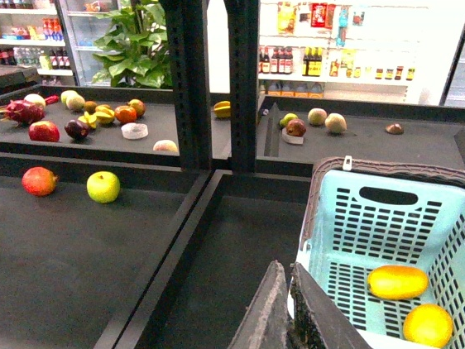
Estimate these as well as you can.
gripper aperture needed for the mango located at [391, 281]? about 0.061 metres
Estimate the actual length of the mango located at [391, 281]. about 0.106 metres
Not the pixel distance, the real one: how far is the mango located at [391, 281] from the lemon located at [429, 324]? about 0.101 metres
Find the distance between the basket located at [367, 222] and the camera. about 0.660 metres
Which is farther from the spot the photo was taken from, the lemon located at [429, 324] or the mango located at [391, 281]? the mango
